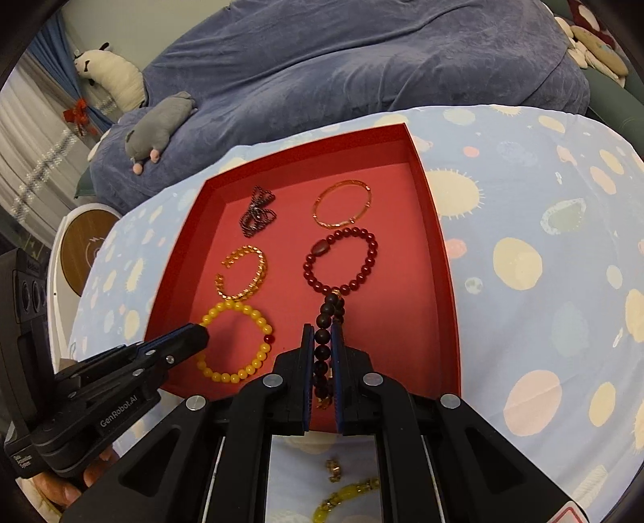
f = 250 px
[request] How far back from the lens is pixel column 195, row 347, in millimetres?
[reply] 151 millimetres.
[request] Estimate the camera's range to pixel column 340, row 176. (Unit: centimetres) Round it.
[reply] 26 centimetres.
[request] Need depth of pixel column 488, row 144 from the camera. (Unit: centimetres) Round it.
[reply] 22 centimetres.
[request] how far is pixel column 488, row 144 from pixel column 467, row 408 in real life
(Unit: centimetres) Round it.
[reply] 29 centimetres.
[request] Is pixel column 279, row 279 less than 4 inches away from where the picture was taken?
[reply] No.
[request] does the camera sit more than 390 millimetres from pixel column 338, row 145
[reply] No.
